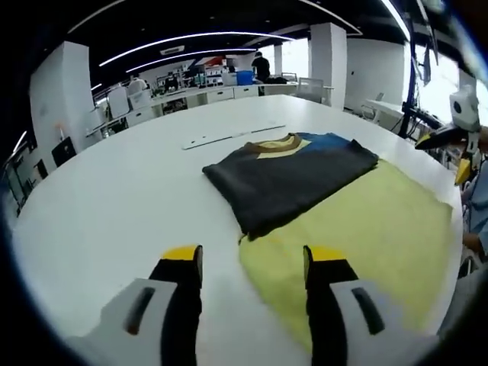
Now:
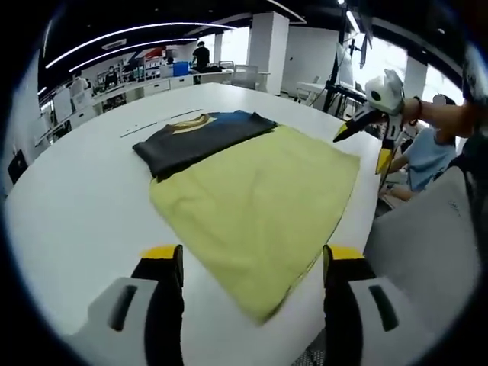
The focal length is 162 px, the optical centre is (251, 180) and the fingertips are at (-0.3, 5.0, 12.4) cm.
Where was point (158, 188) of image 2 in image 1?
[255, 254]
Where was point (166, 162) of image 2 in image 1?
[264, 210]
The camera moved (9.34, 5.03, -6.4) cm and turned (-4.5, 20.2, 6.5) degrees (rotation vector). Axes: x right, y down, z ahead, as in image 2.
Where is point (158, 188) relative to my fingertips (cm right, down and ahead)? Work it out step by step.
In image 1: (255, 254)
Lens distortion: noticeable, but triangulation still works here
Without the rotation = (255, 254) rotated by (4.5, -20.2, -6.5) degrees = (205, 244)
Parallax in y = 244 - 188 = 56 px
Pixels from centre = 244 - 180 = 64 px
Depth = (focal length * move down - pixels from centre * move ahead) / parallax = (162 * 5.03 - 64 * (-6.4)) / 56 = (814.86 - (-409.6)) / 56 = 1224.46 / 56 = 21.9 cm
Right of the camera: about -14.4 cm
Down from the camera: about 1.3 cm
Offset = (right, down, depth) - fingertips = (-14.4, 1.3, 21.9) - (-0.3, 5.0, 12.4) = (-14.1, -3.7, 9.5) cm
Between the fingers? no
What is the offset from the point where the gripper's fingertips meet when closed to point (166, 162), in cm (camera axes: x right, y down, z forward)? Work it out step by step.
In image 1: (264, 210)
Lens distortion: too large to triangulate
Depth by eye: about 24.5 cm
Right of the camera: about -14.3 cm
Down from the camera: about -3.0 cm
Offset = (right, down, depth) - fingertips = (-14.3, -3.0, 24.5) - (-0.3, 5.0, 12.4) = (-14.0, -8.0, 12.1) cm
Between the fingers? no
